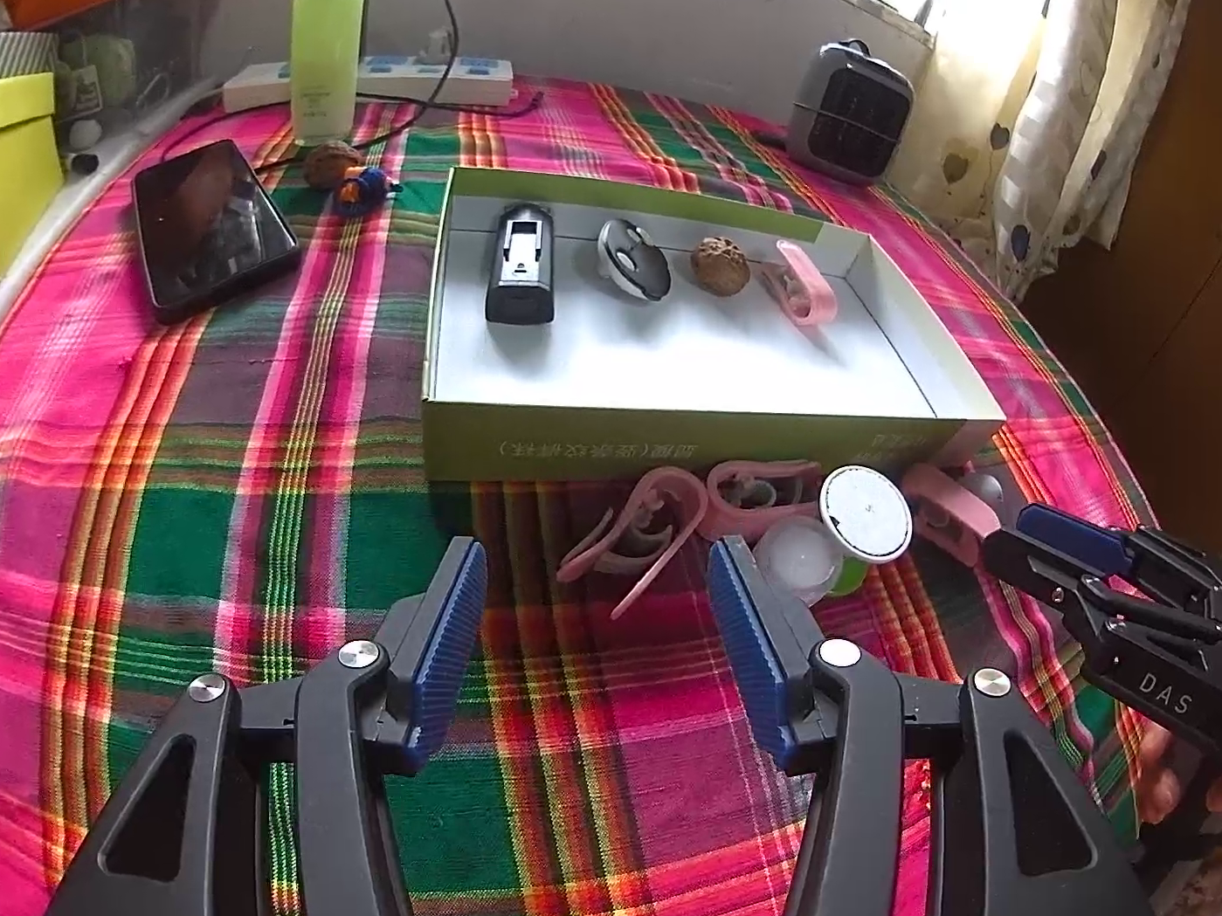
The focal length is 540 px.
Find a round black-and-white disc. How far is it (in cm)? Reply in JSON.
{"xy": [634, 258], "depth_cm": 22.8}
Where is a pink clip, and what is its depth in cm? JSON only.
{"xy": [807, 282], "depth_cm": 24.4}
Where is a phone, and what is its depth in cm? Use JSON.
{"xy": [213, 230], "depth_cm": 20.0}
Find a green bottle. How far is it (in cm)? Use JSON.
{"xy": [327, 46], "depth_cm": 24.5}
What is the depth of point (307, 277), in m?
0.21
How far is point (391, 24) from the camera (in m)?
0.45
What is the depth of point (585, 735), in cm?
11.9
